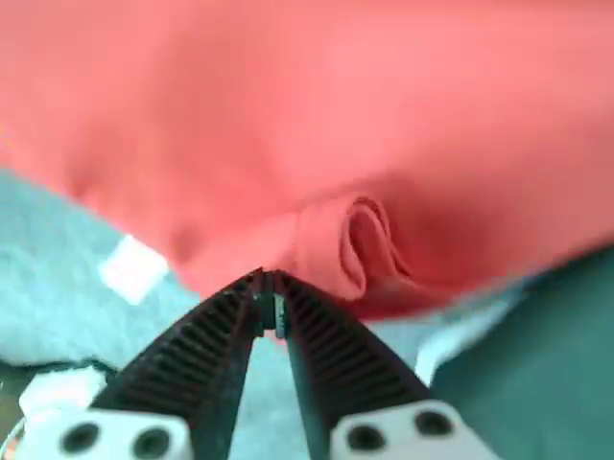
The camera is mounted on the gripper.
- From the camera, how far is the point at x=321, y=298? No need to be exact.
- about 117 mm
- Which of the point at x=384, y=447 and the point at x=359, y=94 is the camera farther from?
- the point at x=359, y=94
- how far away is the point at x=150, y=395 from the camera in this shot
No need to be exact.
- about 84 mm
